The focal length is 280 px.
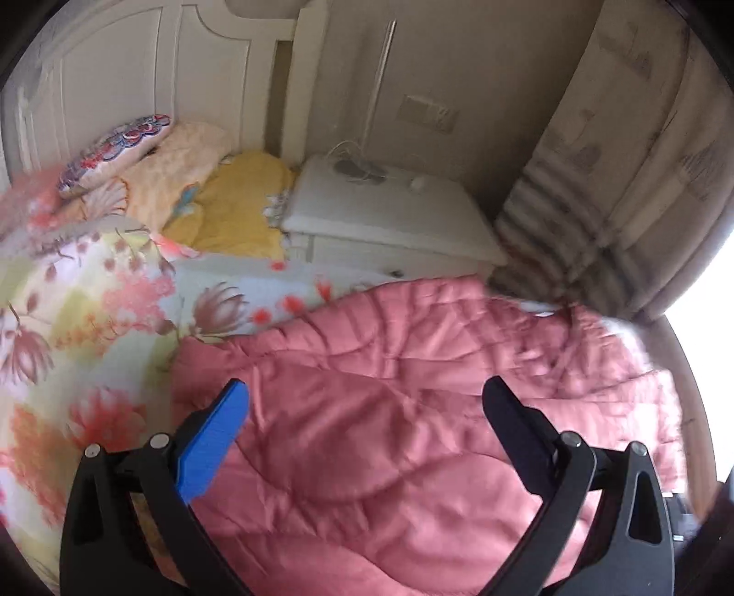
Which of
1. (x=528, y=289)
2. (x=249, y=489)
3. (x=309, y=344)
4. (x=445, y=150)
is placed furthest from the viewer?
(x=445, y=150)

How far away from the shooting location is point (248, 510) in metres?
0.10

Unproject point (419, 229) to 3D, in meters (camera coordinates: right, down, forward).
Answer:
(0.124, -0.165, 0.624)

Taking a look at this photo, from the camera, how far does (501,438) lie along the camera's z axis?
87 mm

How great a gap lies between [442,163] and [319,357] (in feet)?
2.90

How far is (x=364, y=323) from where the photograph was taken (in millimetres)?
197

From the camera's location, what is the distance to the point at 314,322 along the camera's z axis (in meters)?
0.19

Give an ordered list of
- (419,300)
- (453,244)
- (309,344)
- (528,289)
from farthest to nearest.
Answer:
(528,289)
(453,244)
(419,300)
(309,344)

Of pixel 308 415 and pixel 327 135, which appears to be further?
pixel 327 135

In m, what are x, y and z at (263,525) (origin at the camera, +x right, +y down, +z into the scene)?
(-0.050, 0.110, 0.100)

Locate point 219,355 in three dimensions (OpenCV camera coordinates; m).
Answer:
(-0.090, 0.033, 0.155)

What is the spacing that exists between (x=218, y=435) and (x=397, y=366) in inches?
5.05

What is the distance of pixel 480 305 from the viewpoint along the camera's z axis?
243 millimetres

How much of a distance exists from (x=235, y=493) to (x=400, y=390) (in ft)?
0.37

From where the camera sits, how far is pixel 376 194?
27.06 inches

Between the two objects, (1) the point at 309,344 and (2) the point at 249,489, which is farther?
(1) the point at 309,344

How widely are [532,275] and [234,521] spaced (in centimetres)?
81.9

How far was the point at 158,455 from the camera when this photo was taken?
55mm

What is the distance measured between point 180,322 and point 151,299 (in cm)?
4.4

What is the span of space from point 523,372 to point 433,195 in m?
0.66

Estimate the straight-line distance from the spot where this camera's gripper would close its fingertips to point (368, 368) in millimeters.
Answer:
49

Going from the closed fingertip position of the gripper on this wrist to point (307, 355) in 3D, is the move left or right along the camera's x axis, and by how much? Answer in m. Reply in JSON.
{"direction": "left", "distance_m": 0.035}

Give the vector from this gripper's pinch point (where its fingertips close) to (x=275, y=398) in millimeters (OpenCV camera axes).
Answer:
(-50, 19, 16)

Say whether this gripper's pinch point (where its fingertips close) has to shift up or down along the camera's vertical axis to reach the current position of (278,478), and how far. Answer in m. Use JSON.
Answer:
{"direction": "down", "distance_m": 0.056}

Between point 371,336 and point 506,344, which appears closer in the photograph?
point 371,336

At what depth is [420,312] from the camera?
217 mm

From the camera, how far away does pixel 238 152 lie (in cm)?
70.9
